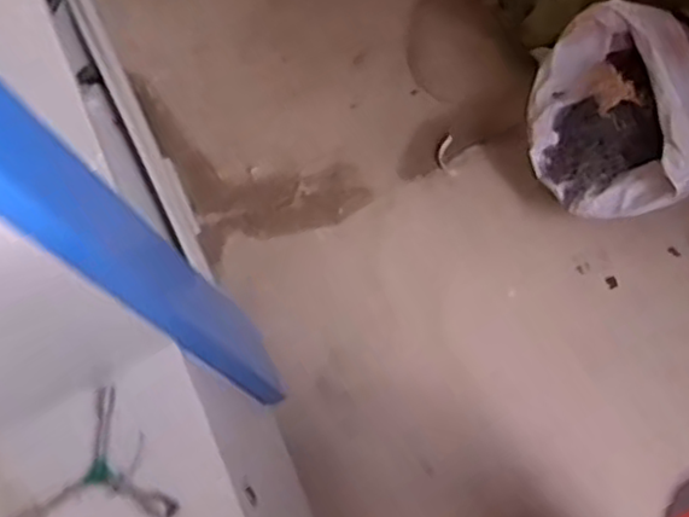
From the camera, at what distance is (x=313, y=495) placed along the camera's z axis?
59.35 inches

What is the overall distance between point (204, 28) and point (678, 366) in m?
1.399

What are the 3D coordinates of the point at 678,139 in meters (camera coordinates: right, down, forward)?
(0.617, -0.219, 1.400)

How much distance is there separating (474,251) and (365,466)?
1.551 ft

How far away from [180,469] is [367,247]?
76.0 cm

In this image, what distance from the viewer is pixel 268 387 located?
134.0 centimetres

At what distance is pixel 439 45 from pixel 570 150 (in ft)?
1.493

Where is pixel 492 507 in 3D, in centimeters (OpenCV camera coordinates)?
(28.0, 46.5, 151.6)

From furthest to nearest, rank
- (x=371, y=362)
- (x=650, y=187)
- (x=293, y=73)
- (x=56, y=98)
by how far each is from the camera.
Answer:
(x=293, y=73) → (x=371, y=362) → (x=650, y=187) → (x=56, y=98)

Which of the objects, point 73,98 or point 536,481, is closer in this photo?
point 73,98

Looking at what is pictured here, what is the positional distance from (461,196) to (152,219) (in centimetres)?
60.9

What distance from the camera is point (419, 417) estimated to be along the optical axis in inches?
62.35

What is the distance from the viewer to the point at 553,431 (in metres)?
1.542

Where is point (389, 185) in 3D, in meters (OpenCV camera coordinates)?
(0.100, -0.159, 1.756)

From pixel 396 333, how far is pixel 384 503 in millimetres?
315

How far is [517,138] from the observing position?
5.659 ft

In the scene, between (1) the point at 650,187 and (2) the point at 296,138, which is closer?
(1) the point at 650,187

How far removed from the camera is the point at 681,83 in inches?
56.21

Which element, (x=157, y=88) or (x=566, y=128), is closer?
(x=566, y=128)

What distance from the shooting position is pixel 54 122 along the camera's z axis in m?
1.308

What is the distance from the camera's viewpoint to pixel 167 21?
2.111 metres

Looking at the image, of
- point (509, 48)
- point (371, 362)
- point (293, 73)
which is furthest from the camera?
point (293, 73)

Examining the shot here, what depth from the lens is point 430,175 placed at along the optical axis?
1.751m
